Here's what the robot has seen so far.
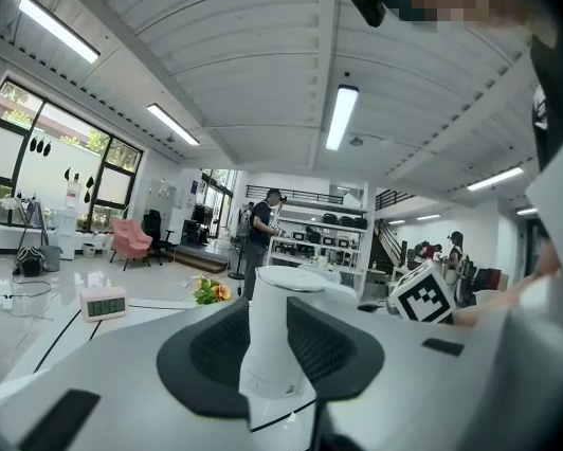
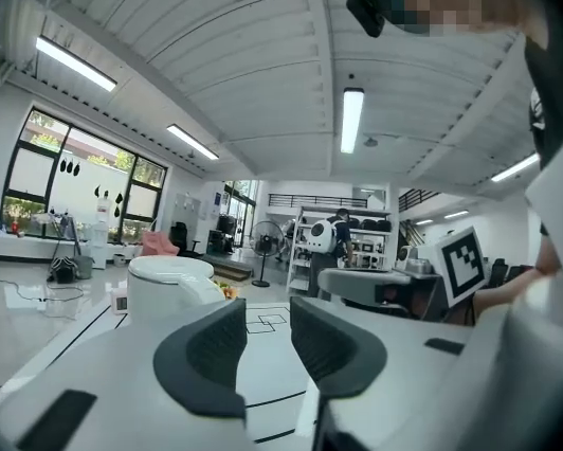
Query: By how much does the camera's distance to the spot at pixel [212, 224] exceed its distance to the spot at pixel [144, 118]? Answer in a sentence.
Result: Compared with the spot at pixel [144, 118], the spot at pixel [212, 224] is farther from the lens by 10.3 feet.
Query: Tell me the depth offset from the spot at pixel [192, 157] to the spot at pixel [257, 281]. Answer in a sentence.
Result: Compared with the spot at pixel [192, 157], the spot at pixel [257, 281] is farther from the lens by 2.1 feet.
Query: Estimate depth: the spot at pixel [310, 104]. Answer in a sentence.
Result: The spot at pixel [310, 104] is at a depth of 5.9 feet.
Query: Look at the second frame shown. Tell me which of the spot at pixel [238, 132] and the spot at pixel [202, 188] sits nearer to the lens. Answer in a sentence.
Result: Out of the spot at pixel [238, 132] and the spot at pixel [202, 188], closest to the camera is the spot at pixel [238, 132].
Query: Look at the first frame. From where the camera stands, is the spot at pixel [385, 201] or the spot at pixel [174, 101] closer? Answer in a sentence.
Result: Of the spot at pixel [385, 201] and the spot at pixel [174, 101], the one in front from the camera's view is the spot at pixel [174, 101].
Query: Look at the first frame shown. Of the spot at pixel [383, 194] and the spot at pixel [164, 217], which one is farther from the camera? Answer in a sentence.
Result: For the spot at pixel [164, 217] versus the spot at pixel [383, 194], the deeper object is the spot at pixel [383, 194].
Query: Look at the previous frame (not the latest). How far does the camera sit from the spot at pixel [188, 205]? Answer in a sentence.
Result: From the lens, the spot at pixel [188, 205] is about 15.0 feet away.
